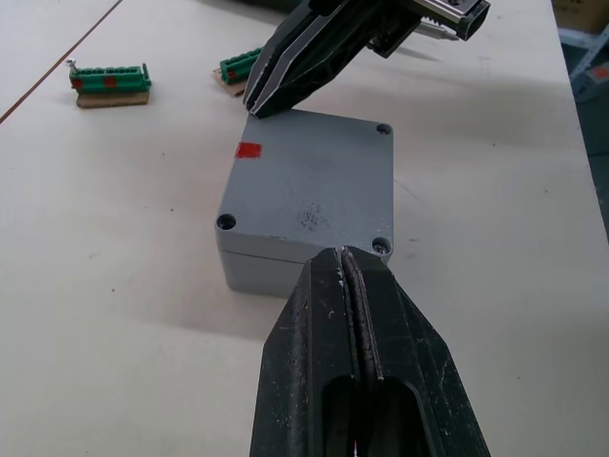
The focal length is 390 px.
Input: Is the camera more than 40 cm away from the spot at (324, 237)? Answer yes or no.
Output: no
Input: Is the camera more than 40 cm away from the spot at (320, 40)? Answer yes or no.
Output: no
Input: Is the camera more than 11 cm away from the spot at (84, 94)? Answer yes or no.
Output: yes
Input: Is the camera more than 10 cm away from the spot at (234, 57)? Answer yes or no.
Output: yes
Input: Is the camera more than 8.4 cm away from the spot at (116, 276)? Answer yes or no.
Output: yes
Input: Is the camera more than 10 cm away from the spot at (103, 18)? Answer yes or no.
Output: yes
